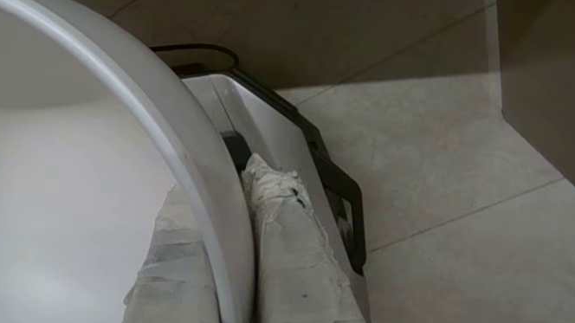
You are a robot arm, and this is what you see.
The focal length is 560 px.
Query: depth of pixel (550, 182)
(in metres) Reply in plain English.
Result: Pixel (550, 182) has a depth from the camera of 1.111 m.
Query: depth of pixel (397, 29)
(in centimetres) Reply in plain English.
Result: From the viewpoint of this photo, pixel (397, 29) is 106.6 cm away.
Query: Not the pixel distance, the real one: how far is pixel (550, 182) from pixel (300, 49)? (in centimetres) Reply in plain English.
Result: Going straight from pixel (550, 182) to pixel (300, 49) covers 51.4 cm.
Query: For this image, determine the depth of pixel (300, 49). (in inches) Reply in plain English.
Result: The estimated depth of pixel (300, 49) from the camera is 43.1 in.
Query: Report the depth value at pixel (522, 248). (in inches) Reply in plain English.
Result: Pixel (522, 248) sits 45.4 in from the camera.
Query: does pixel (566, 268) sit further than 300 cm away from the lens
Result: No
